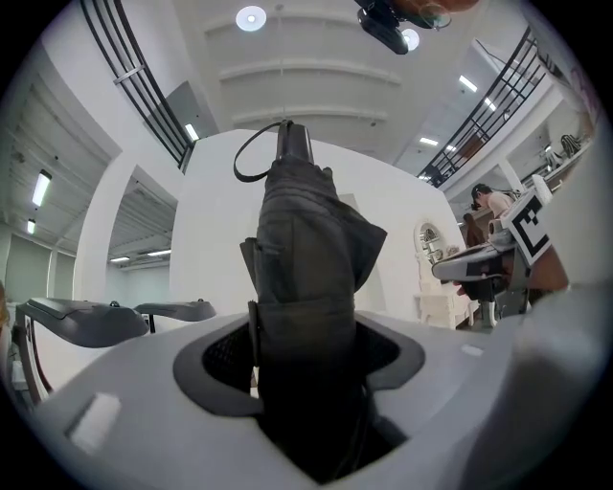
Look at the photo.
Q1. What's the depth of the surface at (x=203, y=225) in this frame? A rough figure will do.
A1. Looking through the camera, the surface at (x=203, y=225) is about 1.4 m away.

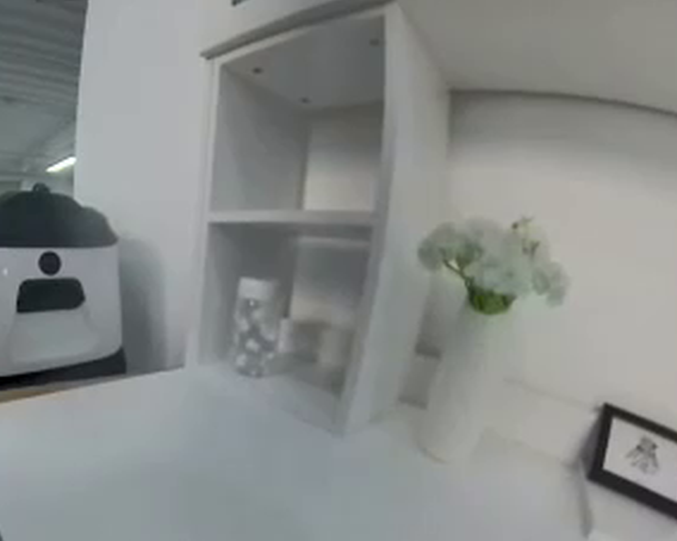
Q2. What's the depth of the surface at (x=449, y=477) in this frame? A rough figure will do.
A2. Looking through the camera, the surface at (x=449, y=477) is about 0.4 m away.

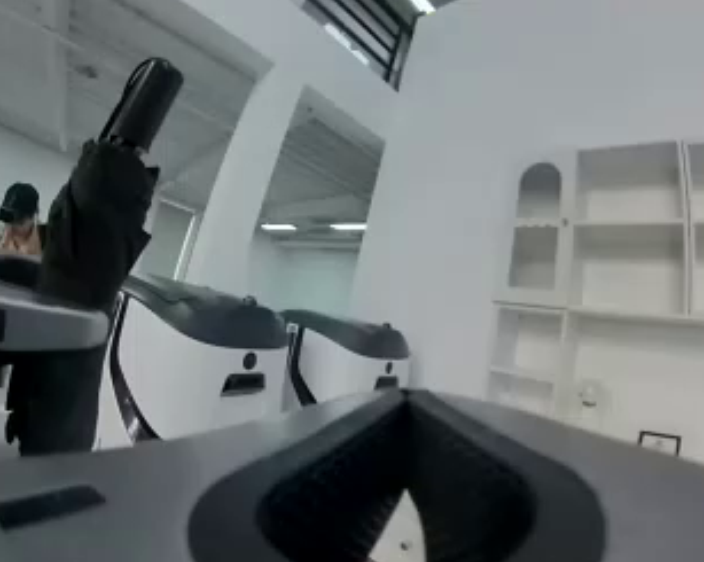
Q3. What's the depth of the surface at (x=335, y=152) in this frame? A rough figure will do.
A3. Looking through the camera, the surface at (x=335, y=152) is about 3.2 m away.

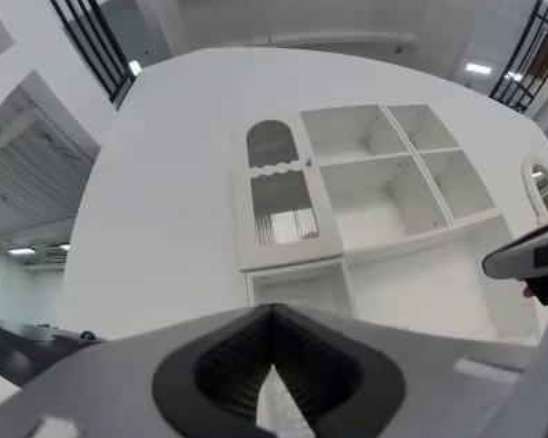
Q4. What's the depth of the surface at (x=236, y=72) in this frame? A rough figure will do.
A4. Looking through the camera, the surface at (x=236, y=72) is about 1.5 m away.

